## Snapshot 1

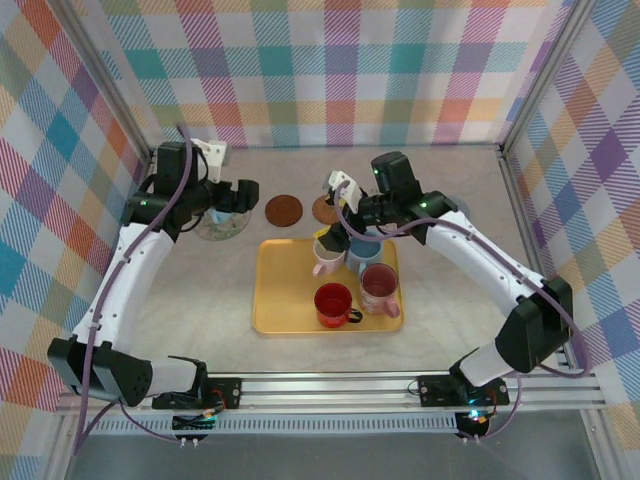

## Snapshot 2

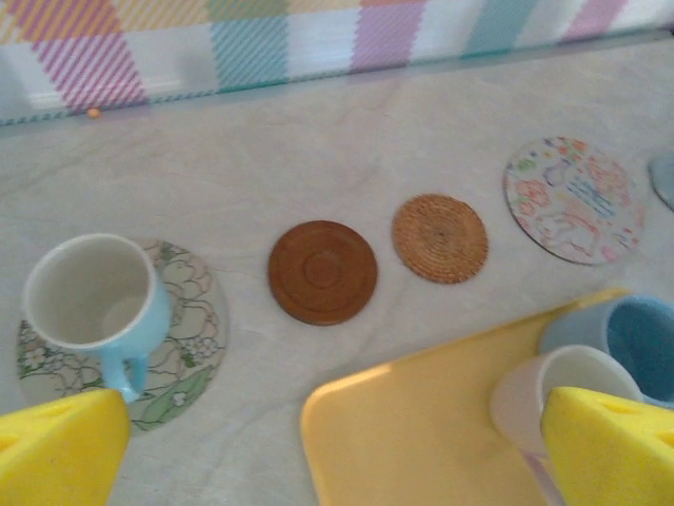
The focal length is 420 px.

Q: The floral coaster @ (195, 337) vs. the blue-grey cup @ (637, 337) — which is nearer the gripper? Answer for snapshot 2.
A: floral coaster
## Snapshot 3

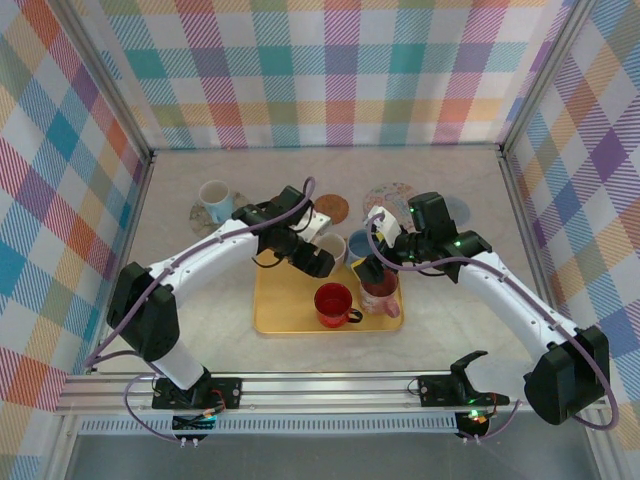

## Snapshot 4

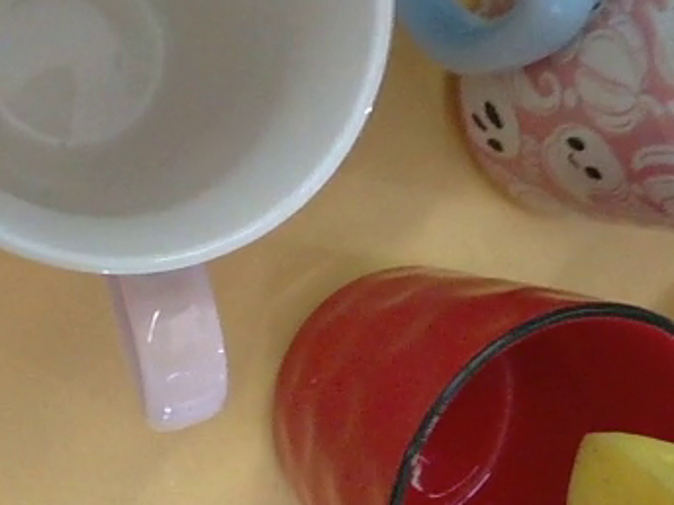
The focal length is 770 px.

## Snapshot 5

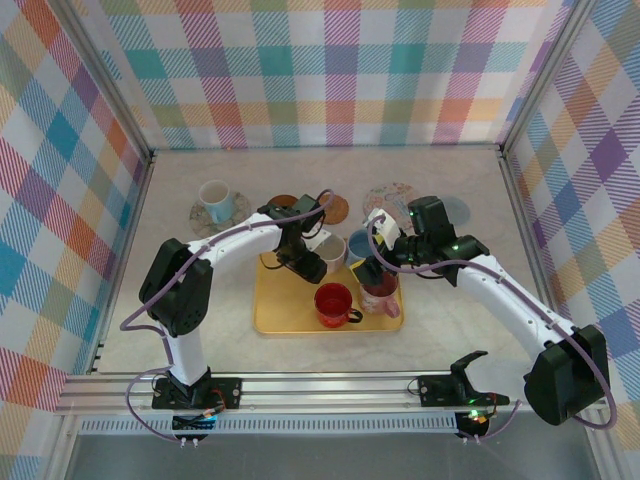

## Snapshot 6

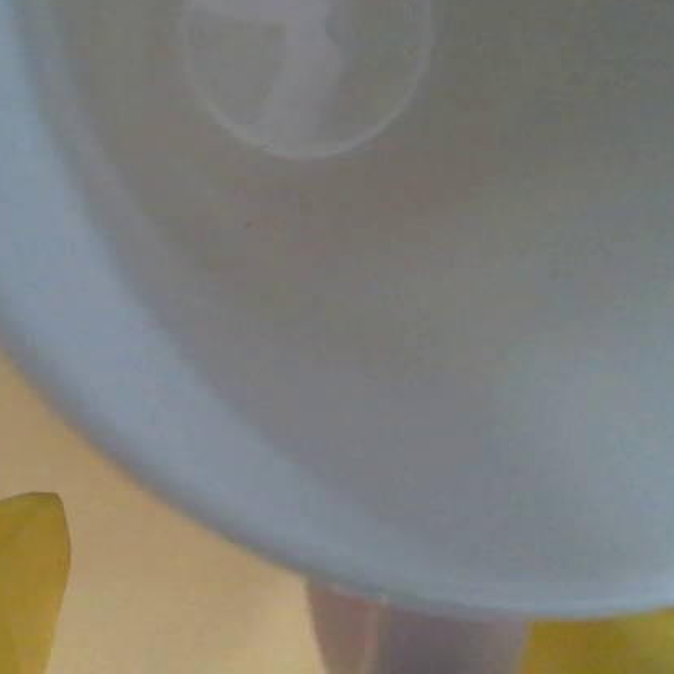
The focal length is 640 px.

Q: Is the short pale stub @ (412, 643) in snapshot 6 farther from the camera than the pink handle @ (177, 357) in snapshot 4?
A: Yes.
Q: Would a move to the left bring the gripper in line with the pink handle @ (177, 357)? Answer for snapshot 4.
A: Yes.
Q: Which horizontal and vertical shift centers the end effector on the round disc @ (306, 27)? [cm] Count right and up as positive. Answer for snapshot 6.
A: (0.8, 6.3)
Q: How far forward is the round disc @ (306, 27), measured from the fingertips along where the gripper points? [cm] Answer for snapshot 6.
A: 6.4
